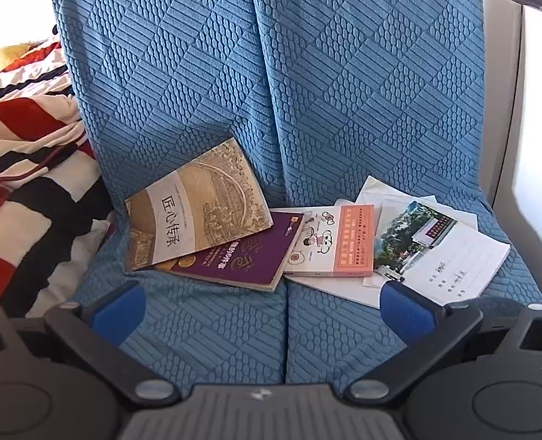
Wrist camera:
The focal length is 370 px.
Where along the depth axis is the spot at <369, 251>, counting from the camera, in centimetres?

Its depth is about 49.8 cm.

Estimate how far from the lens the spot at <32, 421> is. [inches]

Depth: 1.7 in.

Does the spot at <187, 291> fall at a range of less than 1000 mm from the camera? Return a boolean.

true

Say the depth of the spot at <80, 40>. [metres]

I'd say 0.491 m.

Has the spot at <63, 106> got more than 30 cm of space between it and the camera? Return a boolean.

true

